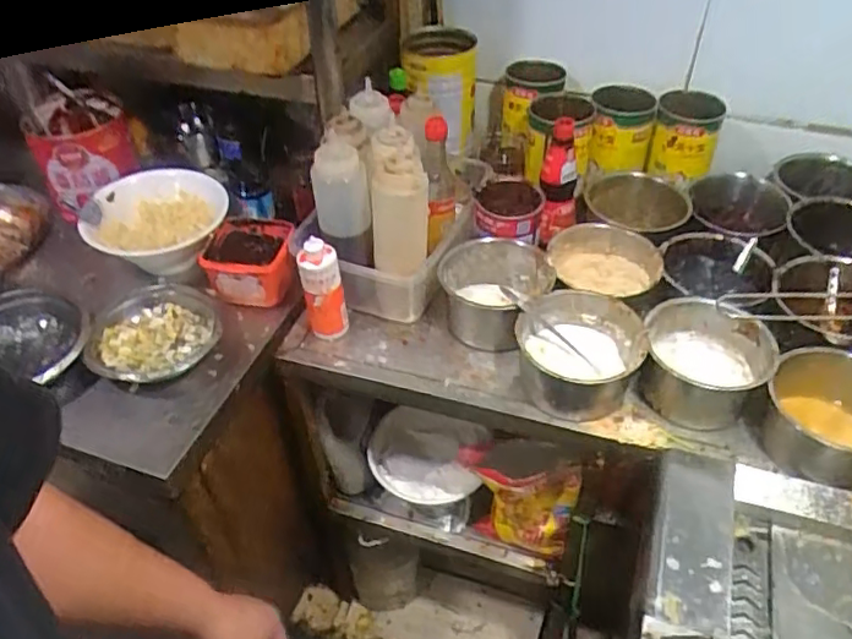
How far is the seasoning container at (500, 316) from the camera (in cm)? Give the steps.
Edge pixels: (437, 279), (555, 279)
Physical span: about 16.6 cm
Span in the image = 555 - 437 = 118 px
Focal length: about 690 px
Distance = focal length * physical span / span in the image = 690 * 16.6 / 118 = 97.1 cm
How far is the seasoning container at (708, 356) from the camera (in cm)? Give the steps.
Edge pixels: (642, 365), (776, 365)
Physical span: about 16.6 cm
Span in the image = 776 - 642 = 134 px
Distance = focal length * physical span / span in the image = 690 * 16.6 / 134 = 85.5 cm
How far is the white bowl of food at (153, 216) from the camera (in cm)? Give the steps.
Edge pixels: (77, 222), (222, 222)
Physical span: about 22.0 cm
Span in the image = 222 - 77 = 145 px
Distance = focal length * physical span / span in the image = 690 * 22.0 / 145 = 104.7 cm
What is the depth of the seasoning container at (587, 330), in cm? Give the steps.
Edge pixels: (518, 351), (648, 352)
Physical span: about 16.3 cm
Span in the image = sqrt((648 - 518)^2 + (352 - 351)^2) = 130 px
Distance = focal length * physical span / span in the image = 690 * 16.3 / 130 = 86.5 cm
